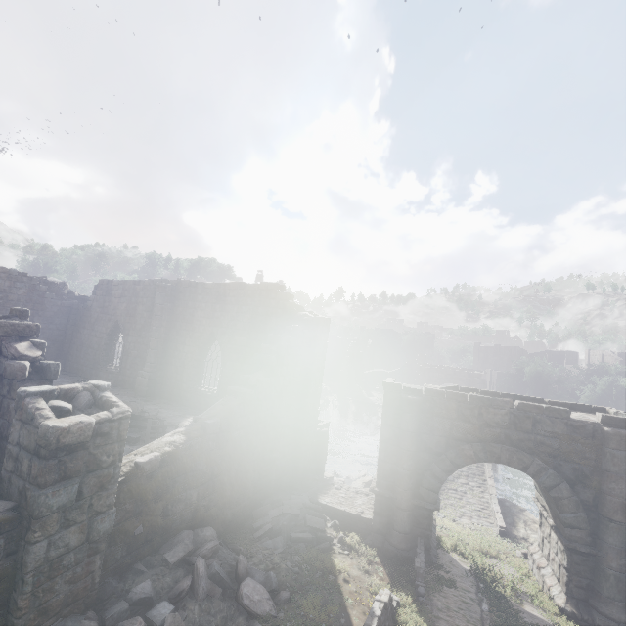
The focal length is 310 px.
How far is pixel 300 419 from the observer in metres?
13.8

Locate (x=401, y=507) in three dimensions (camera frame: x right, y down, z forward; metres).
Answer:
(2.97, 6.51, 10.49)

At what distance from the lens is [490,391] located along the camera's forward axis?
40.0 ft

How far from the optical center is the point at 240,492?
1028 centimetres

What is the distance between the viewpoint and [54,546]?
528 centimetres

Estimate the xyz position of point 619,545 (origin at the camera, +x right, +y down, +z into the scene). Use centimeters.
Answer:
(834, 632, 852)

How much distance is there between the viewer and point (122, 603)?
597 centimetres

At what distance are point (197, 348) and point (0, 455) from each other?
431 inches

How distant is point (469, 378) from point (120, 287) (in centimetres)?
3729

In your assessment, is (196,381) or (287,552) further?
(196,381)

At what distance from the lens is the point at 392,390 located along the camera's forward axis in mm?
11312

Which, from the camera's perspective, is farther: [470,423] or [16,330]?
[470,423]

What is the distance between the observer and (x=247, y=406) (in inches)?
414

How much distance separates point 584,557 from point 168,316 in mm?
19890

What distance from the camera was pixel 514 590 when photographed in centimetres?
923

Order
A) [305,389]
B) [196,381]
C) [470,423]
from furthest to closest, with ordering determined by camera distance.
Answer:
[196,381], [305,389], [470,423]

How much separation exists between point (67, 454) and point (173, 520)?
395 centimetres

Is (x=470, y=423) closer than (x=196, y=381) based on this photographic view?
Yes

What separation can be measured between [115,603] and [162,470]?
237 centimetres

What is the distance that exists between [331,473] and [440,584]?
13.0m

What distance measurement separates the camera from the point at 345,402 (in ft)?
138

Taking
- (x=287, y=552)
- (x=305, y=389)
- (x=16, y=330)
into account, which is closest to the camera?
(x=16, y=330)

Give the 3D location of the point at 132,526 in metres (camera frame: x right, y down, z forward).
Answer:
(-3.95, 4.68, 6.85)
